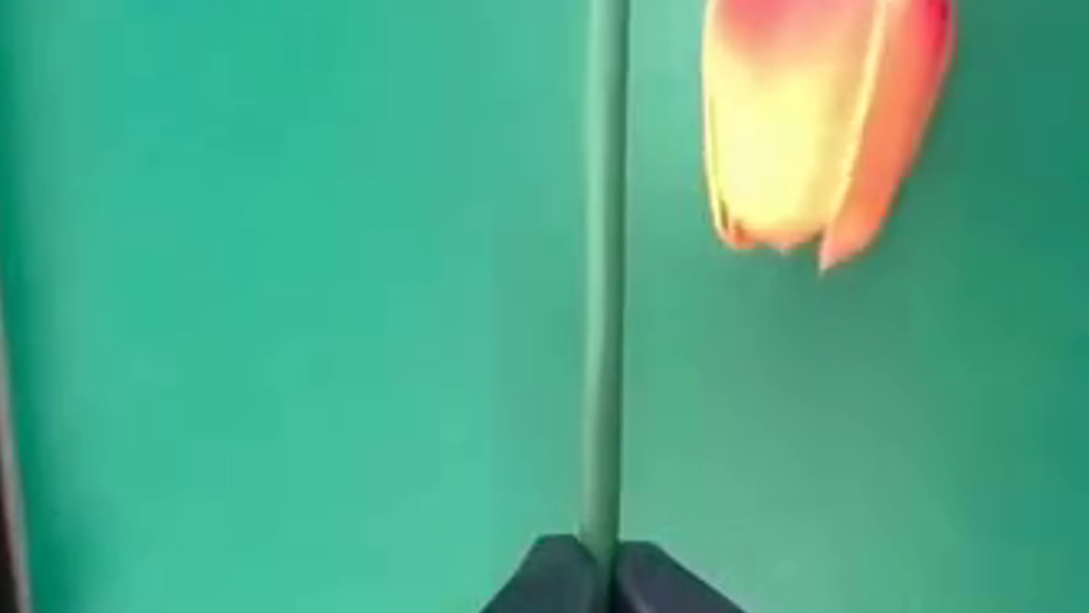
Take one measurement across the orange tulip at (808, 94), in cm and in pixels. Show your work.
Real span ≈ 3.2 cm
Edge pixels: (702, 70), (925, 121)
Span in the image = √((925 − 702)² + (121 − 70)²) = 229 px
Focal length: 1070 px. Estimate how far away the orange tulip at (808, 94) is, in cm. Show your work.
Distance = focal length × real span ÷ span in the image = 1070 × 3.2 ÷ 229 = 15.0 cm
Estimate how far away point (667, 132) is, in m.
0.179
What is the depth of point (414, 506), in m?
0.218
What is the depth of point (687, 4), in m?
0.171
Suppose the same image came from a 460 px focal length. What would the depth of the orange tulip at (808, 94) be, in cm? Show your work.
Distance = focal length × real span ÷ span in the image = 460 × 3.2 ÷ 229 = 6.4 cm
